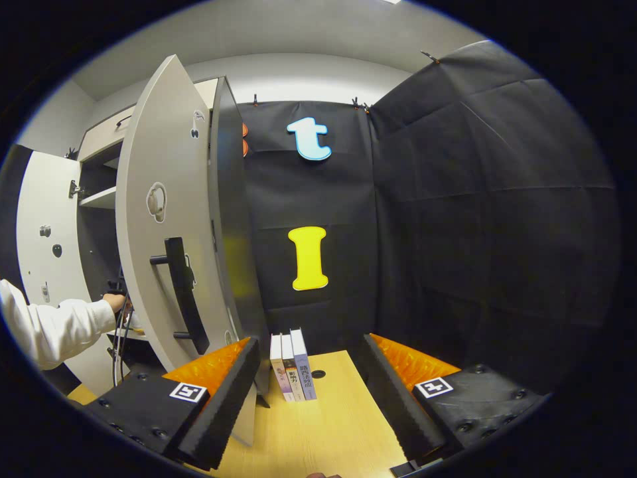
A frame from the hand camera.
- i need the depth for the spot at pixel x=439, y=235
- roughly 0.658 metres
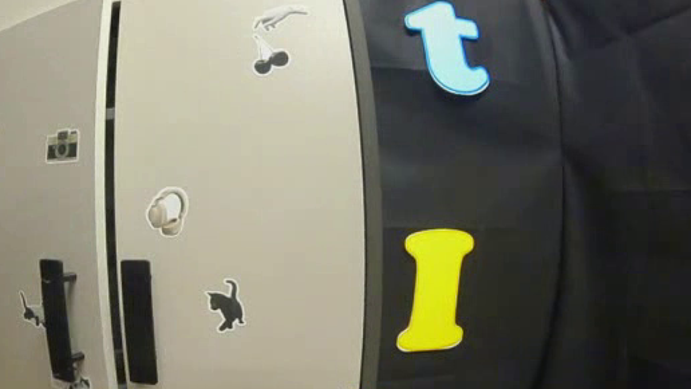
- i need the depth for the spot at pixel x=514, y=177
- roughly 1.003 metres
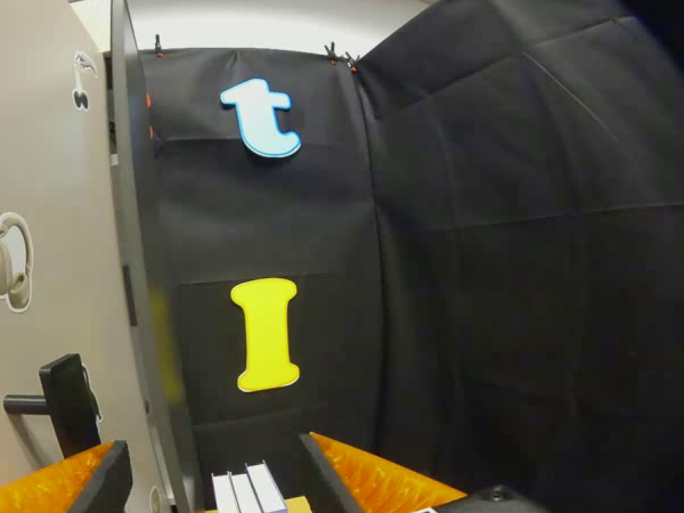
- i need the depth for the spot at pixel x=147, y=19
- roughly 0.839 metres
